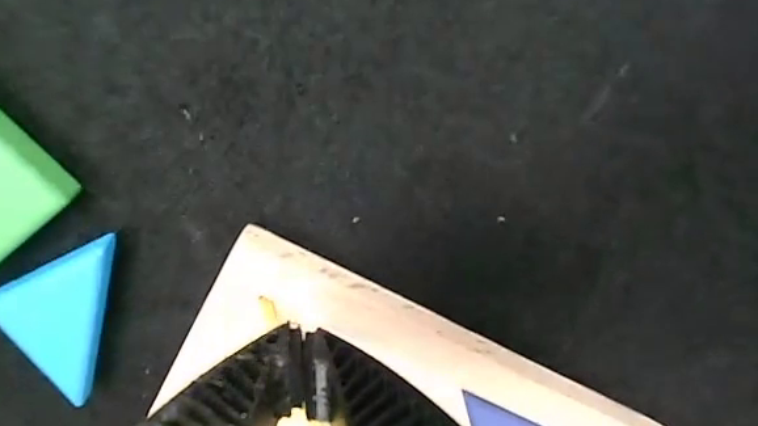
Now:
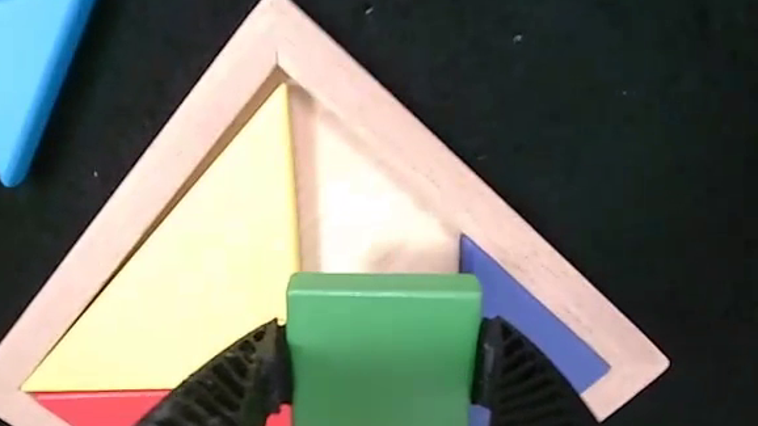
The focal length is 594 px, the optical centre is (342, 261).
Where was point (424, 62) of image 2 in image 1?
[409, 255]
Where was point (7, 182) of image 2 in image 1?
[79, 401]
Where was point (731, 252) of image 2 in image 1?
[738, 364]
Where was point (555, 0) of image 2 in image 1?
[525, 189]
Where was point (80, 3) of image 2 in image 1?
[101, 269]
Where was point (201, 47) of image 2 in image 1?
[210, 272]
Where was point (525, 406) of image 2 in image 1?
on the gripper
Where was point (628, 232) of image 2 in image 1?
[631, 360]
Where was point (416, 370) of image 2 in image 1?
out of view
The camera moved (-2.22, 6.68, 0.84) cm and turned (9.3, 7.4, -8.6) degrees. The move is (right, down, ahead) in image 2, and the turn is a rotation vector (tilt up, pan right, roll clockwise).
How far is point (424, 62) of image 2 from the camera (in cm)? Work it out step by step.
In image 1: (409, 255)
Lens distortion: small
With the camera's turn undone = (409, 255) rotated by (-9.3, -7.4, 8.6) degrees = (325, 356)
Disparity in y = 356 - 62 = 294 px
Pixels from centre = 356 - 261 = 95 px
Depth = (focal length · move down - pixels from centre · move ahead) / disparity = (594 · 6.68 - 95 · 0.84) / 294 = (3967.92 - 79.8) / 294 = 3888.12 / 294 = 13.2 cm
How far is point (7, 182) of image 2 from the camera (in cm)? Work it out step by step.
In image 1: (79, 401)
Lens distortion: small
With the camera's turn undone = (79, 401) rotated by (-9.3, -7.4, 8.6) degrees = (-64, 469)
Disparity in y = 469 - 182 = 287 px
Pixels from centre = 469 - 261 = 208 px
Depth = (focal length · move down - pixels from centre · move ahead) / disparity = (594 · 6.68 - 208 · 0.84) / 287 = (3967.92 - 174.72) / 287 = 3793.2 / 287 = 13.2 cm
